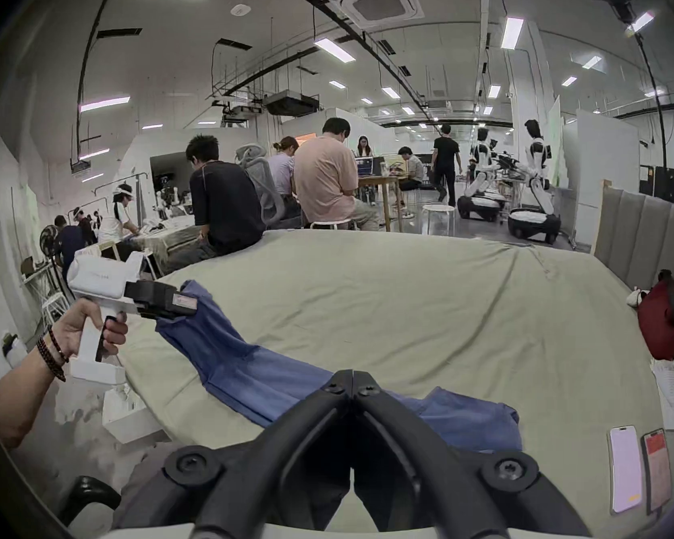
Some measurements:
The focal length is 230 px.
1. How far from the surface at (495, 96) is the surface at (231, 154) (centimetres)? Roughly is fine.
829 cm
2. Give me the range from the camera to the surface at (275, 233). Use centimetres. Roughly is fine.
143 cm
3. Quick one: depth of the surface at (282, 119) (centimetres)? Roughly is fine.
676 cm
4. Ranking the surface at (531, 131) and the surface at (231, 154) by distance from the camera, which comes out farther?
the surface at (231, 154)
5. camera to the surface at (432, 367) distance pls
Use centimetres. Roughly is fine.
35 cm
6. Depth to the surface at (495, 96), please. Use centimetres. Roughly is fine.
431 cm
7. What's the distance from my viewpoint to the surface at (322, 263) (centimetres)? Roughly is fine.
86 cm
